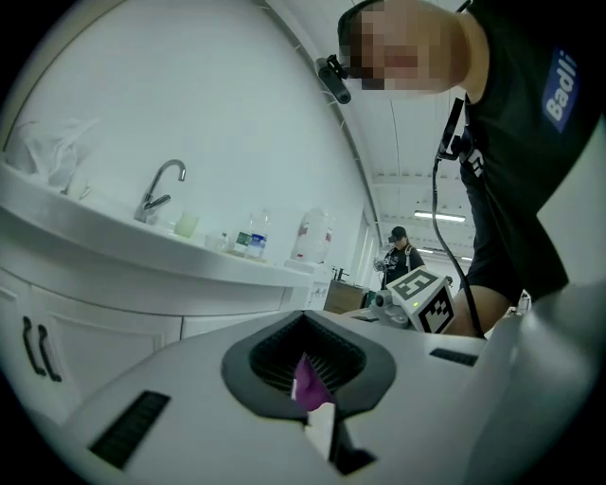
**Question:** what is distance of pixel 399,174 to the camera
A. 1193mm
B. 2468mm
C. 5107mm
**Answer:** B

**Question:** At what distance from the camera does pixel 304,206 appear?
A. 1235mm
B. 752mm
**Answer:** A

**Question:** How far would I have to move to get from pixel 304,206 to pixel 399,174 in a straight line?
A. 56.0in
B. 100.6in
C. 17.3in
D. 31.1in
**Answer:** B

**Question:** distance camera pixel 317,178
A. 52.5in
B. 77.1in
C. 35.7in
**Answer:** A

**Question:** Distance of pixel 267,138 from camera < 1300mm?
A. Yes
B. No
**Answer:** A

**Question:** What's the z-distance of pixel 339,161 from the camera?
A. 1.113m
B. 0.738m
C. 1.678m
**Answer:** C

